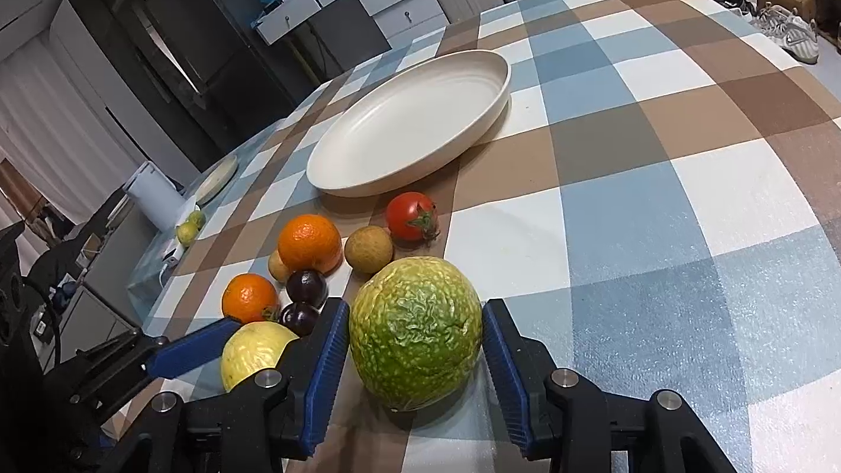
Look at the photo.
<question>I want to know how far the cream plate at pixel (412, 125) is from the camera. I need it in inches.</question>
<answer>roughly 12.8 inches</answer>
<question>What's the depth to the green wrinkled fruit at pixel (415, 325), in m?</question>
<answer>roughly 0.098 meters</answer>
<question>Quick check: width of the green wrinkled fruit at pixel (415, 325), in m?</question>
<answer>roughly 0.043 meters</answer>
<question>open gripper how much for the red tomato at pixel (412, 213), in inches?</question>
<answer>roughly 1.1 inches</answer>
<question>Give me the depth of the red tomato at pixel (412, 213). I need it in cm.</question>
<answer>roughly 19.8 centimeters</answer>
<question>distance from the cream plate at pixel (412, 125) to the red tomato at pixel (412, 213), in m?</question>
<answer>roughly 0.152 meters</answer>
